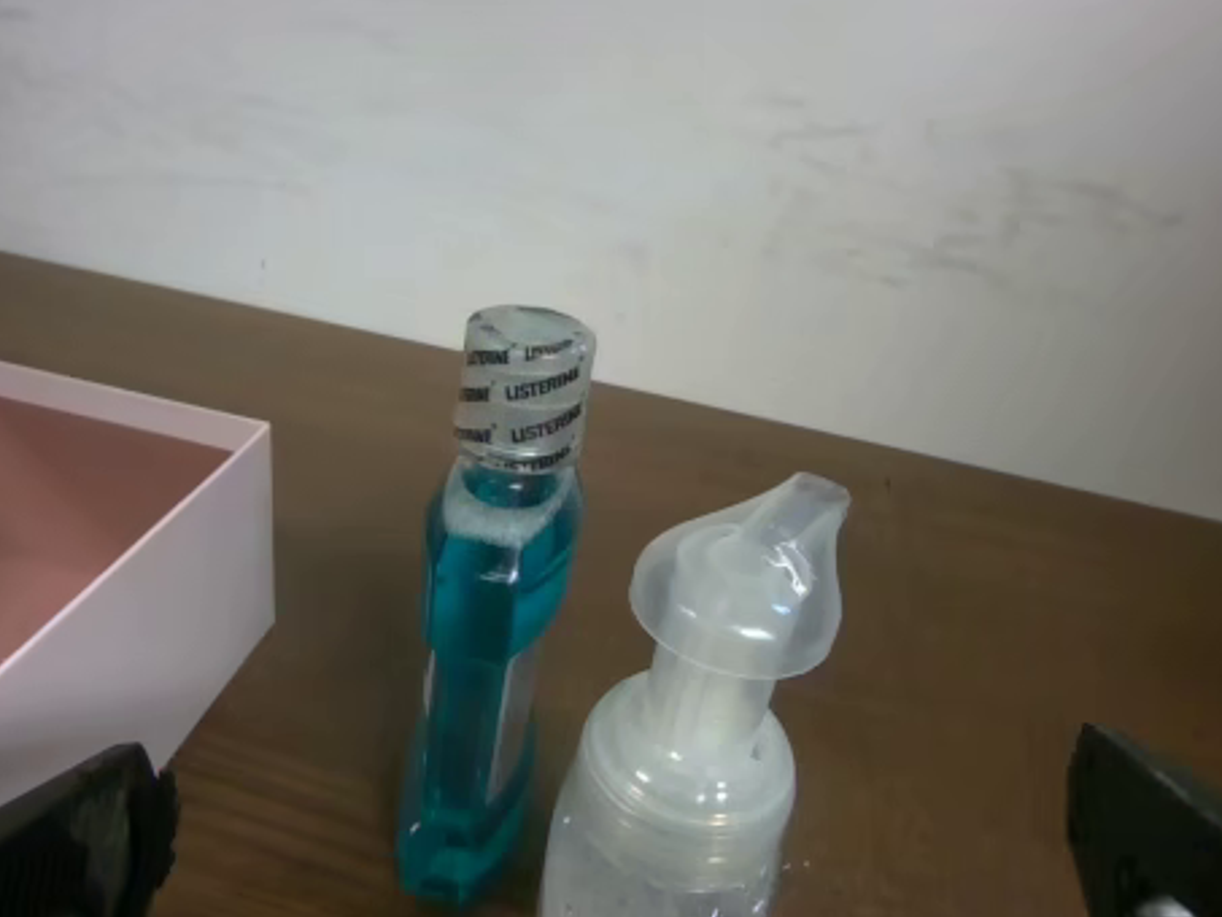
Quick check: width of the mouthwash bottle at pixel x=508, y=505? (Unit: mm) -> Approx. 31 millimeters
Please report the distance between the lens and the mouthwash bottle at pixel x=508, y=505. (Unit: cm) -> Approx. 20.9 centimeters
